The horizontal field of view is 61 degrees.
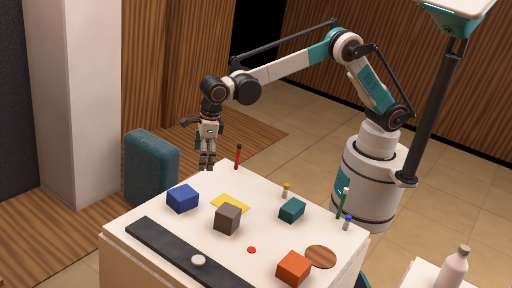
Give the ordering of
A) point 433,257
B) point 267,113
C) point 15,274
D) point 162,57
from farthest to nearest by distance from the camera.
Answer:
point 267,113 → point 162,57 → point 433,257 → point 15,274

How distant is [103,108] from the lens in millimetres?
2630

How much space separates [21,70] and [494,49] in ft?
13.20

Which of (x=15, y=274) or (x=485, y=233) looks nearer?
(x=15, y=274)

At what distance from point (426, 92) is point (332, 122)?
106.4 centimetres

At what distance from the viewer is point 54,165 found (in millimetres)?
2750

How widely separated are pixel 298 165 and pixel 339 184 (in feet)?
6.04

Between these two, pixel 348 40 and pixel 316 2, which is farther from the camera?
pixel 316 2

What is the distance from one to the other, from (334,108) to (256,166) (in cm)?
171.8

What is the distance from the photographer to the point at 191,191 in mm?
1592

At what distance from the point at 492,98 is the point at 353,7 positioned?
172.1 cm

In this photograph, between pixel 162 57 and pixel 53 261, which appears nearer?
pixel 53 261

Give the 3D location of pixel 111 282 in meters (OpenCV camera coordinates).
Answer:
(-0.502, 0.481, 1.517)

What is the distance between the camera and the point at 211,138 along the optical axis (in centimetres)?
136.5

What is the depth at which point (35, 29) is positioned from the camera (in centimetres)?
237.9

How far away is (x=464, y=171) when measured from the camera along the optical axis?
410.8cm

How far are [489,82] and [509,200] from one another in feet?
4.00

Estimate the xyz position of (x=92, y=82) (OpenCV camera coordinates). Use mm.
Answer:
(-930, -350, 2487)

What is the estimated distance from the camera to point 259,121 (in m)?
4.34

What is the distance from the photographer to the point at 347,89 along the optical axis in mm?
5179

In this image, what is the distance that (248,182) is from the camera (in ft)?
5.93

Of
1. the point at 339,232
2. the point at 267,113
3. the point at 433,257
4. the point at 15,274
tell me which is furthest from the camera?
the point at 267,113

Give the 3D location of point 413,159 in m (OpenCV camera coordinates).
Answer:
(0.586, 0.058, 1.625)
